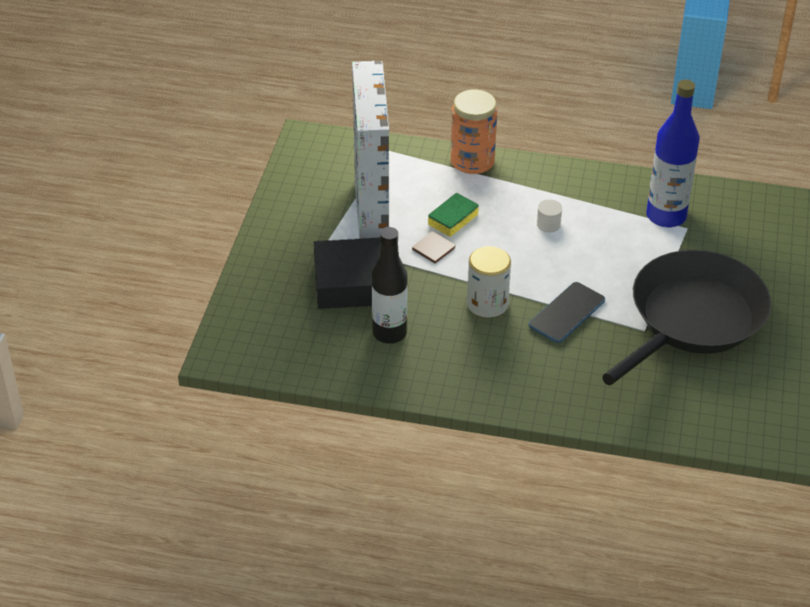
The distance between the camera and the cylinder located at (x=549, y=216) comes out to 301 cm.
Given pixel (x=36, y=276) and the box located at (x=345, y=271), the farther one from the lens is pixel (x=36, y=276).
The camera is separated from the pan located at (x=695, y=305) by 289 cm.
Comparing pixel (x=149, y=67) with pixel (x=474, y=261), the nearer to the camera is pixel (x=474, y=261).
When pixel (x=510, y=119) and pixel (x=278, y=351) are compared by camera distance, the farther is pixel (x=510, y=119).
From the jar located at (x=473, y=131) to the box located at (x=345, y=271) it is 40 cm.
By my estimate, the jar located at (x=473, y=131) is 307 cm from the camera.
